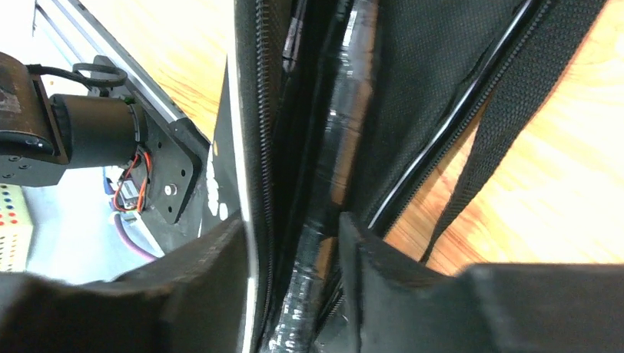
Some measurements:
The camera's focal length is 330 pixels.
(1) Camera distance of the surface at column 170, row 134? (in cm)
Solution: Roughly 27.9 cm.
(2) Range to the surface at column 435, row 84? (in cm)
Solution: Roughly 15.2 cm.
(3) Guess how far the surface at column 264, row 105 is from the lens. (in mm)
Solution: Roughly 106 mm.
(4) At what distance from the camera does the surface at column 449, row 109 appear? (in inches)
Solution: Roughly 5.9 in.
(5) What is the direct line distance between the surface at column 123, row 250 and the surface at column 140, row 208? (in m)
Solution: Roughly 0.081 m.
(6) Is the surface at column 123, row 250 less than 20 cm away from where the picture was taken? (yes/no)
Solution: No.
